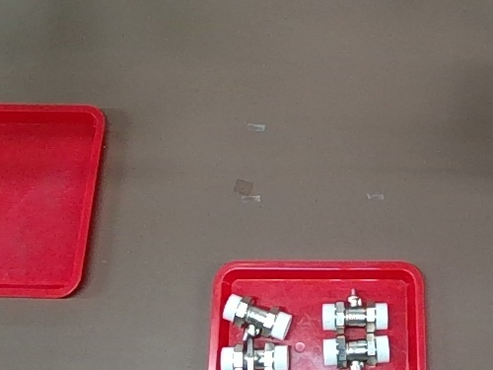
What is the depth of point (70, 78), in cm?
118.3
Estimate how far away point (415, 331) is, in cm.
100.7
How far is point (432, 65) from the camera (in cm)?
118.7
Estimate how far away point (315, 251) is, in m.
1.075
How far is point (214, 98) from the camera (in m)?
1.167
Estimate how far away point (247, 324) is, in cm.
99.6
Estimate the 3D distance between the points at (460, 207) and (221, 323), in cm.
44.0
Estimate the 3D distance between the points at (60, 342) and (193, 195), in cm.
31.3
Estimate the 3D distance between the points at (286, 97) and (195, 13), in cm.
25.0
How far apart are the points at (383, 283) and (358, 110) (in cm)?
31.5
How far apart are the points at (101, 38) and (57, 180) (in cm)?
28.2
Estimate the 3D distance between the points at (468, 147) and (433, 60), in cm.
17.9
